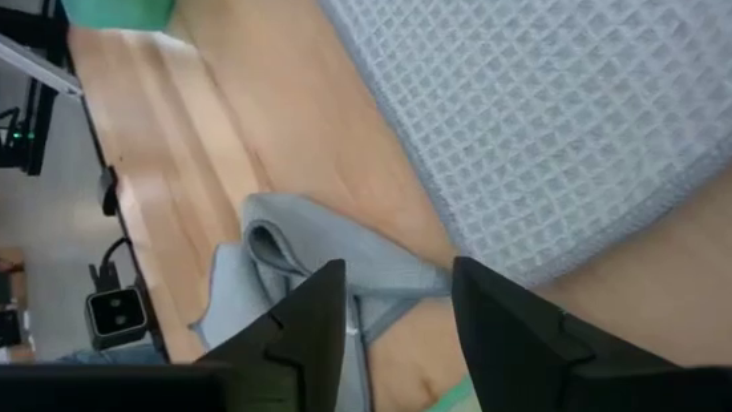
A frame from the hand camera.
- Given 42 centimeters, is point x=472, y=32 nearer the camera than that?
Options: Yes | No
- Yes
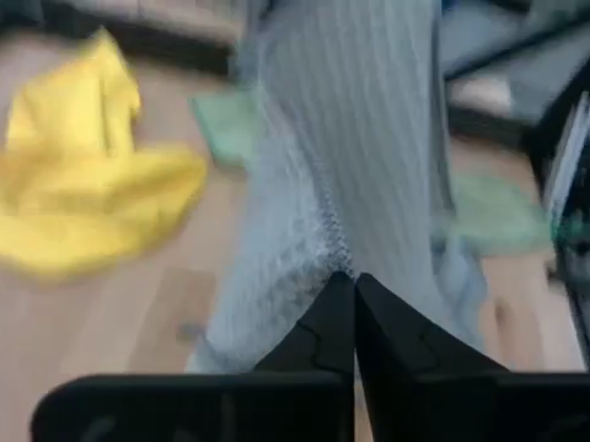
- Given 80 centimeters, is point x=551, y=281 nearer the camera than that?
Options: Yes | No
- Yes
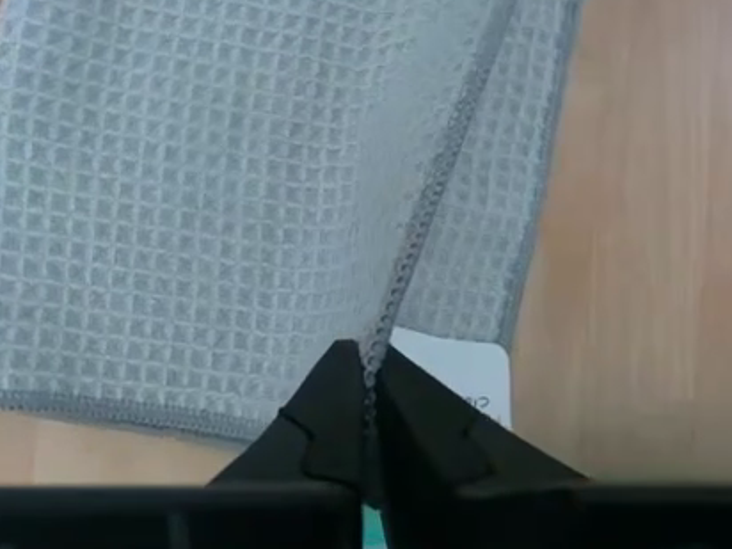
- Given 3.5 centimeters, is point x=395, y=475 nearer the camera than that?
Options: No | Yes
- No
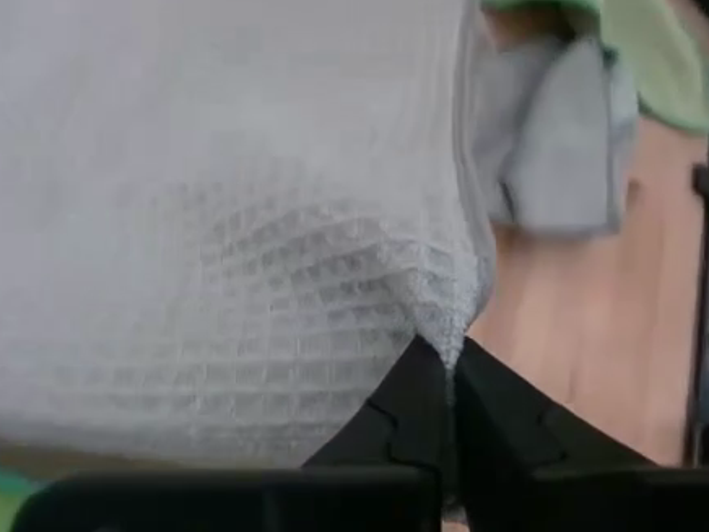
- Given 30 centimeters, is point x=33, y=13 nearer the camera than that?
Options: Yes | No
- Yes
